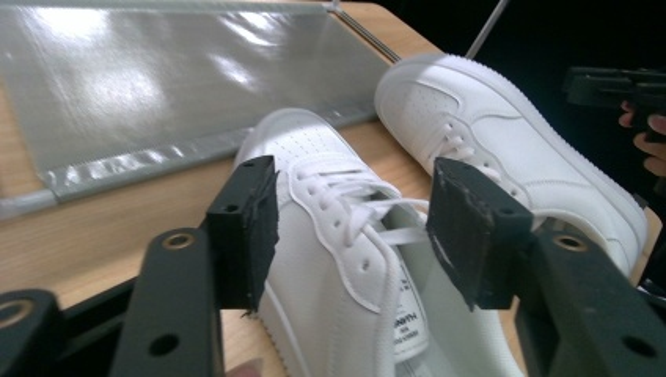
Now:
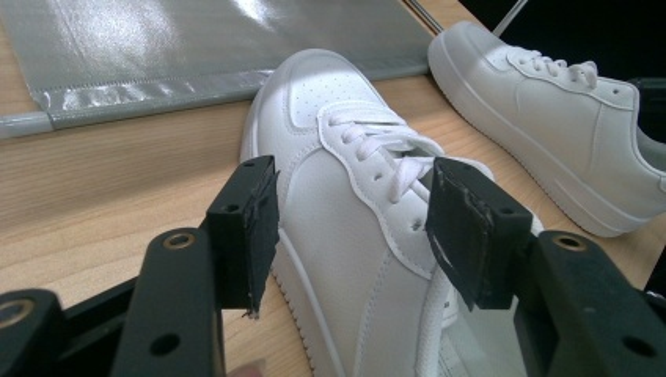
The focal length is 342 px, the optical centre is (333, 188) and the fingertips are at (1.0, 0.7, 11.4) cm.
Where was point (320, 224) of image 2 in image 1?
[293, 269]
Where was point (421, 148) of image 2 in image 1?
[382, 192]
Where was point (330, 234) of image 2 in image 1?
[302, 277]
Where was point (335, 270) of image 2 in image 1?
[307, 310]
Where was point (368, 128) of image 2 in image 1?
[331, 178]
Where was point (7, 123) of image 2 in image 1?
[17, 203]
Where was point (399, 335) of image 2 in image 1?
[363, 364]
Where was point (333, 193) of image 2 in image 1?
[302, 241]
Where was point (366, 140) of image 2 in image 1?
[328, 190]
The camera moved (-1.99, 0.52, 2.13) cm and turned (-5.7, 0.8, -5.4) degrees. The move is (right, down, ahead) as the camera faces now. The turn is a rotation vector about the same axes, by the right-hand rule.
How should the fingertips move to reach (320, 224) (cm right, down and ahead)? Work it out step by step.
In image 1: (293, 269)
Lens distortion: small
Corrected for the turn = (293, 269) rotated by (5.7, -0.8, 5.4) degrees = (283, 230)
Parallax in x = 283 - 320 = -37 px
Pixels from centre = 283 - 333 = -50 px
Depth = (focal length * move right - pixels from centre * move ahead) / parallax = (342 * (-1.99) - (-50) * 2.13) / (-37) = (-680.58 - (-106.5)) / (-37) = -574.08 / (-37) = 15.5 cm
Right of the camera = (x - centre x) * depth / focal length = (320 - 333) * 15.5 / 342 = -0.6 cm
Down from the camera = (y - centre y) * depth / focal length = (224 - 188) * 15.5 / 342 = 1.6 cm
Offset = (right, down, depth) - fingertips = (-0.6, 1.6, 15.5) - (1.0, 0.7, 11.4) = (-1.6, 0.9, 4.1) cm
Between the fingers? no
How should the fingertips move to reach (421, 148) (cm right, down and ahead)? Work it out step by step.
In image 1: (382, 192)
Lens distortion: small
Corrected for the turn = (382, 192) rotated by (5.7, -0.8, 5.4) degrees = (378, 162)
Parallax in x = 378 - 421 = -43 px
Pixels from centre = 378 - 333 = 45 px
Depth = (focal length * move right - pixels from centre * move ahead) / parallax = (342 * (-1.99) - 45 * 2.13) / (-43) = (-680.58 - 95.85) / (-43) = -776.43 / (-43) = 18.1 cm
Right of the camera = (x - centre x) * depth / focal length = (421 - 333) * 18.1 / 342 = 4.7 cm
Down from the camera = (y - centre y) * depth / focal length = (148 - 188) * 18.1 / 342 = -2.1 cm
Offset = (right, down, depth) - fingertips = (4.7, -2.1, 18.1) - (1.0, 0.7, 11.4) = (3.7, -2.8, 6.7) cm
Between the fingers? no
